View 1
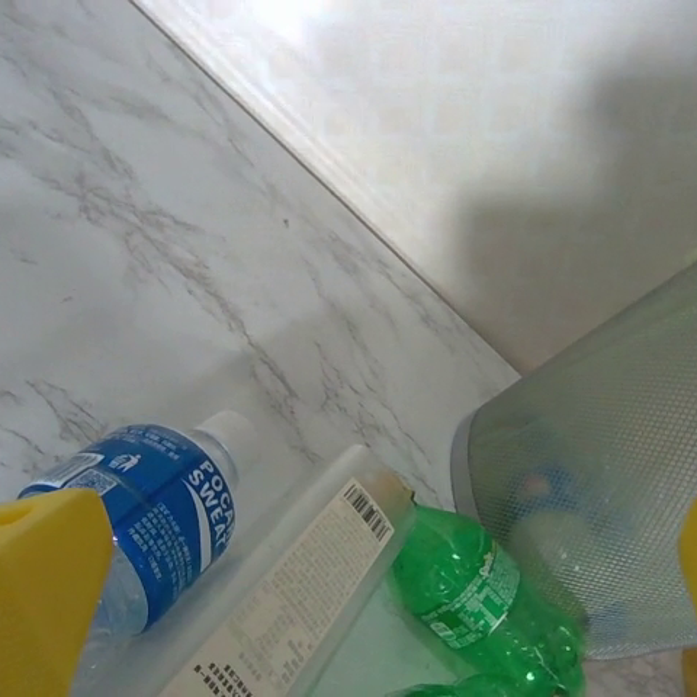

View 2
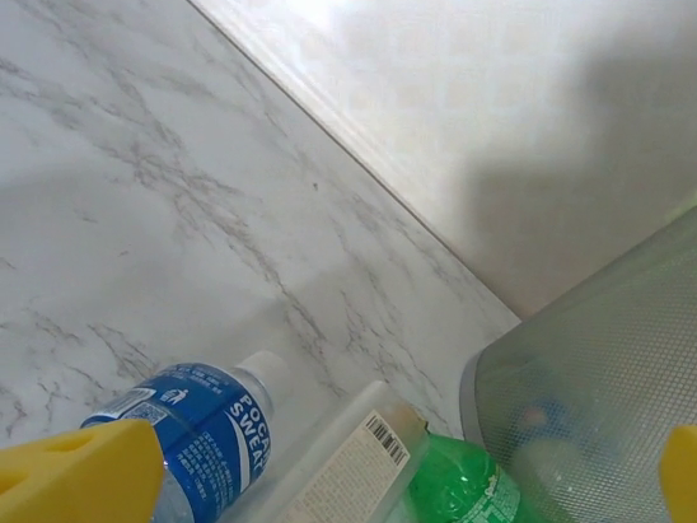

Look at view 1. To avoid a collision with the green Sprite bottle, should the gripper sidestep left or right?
left

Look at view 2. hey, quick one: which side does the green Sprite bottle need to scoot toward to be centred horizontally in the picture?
left

